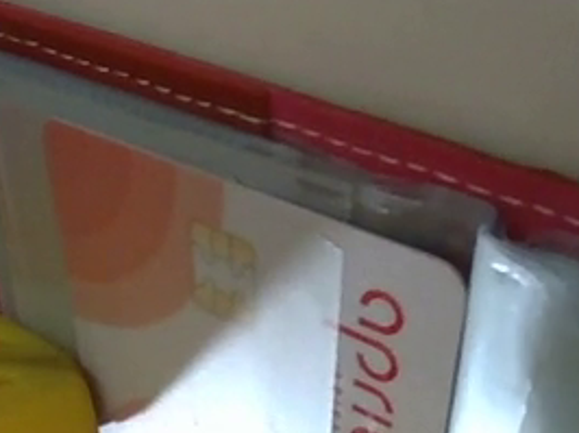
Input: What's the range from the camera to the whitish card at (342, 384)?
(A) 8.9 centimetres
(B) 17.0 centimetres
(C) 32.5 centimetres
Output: (A) 8.9 centimetres
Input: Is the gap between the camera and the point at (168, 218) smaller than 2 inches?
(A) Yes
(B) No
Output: (B) No
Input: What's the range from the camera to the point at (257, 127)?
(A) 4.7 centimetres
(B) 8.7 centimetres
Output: (B) 8.7 centimetres
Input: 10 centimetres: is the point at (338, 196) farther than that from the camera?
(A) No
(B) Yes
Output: (A) No
